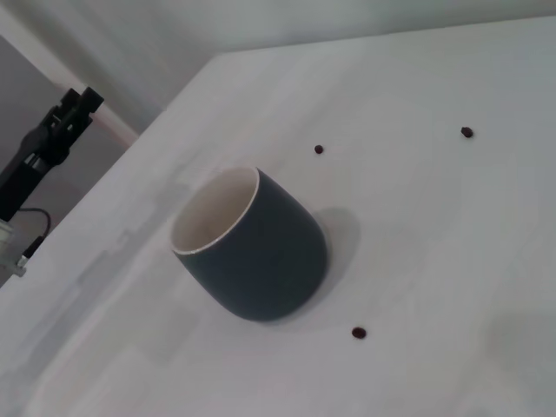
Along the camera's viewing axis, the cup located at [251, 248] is 33.9 centimeters out.
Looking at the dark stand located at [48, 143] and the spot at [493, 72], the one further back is the dark stand located at [48, 143].
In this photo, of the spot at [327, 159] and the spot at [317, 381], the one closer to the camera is the spot at [317, 381].
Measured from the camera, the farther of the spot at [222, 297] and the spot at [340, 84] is the spot at [340, 84].
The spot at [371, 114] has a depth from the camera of 47.9 centimeters.
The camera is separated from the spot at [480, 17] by 48.2 centimeters.
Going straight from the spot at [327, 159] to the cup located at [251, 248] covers 16.5 centimeters.
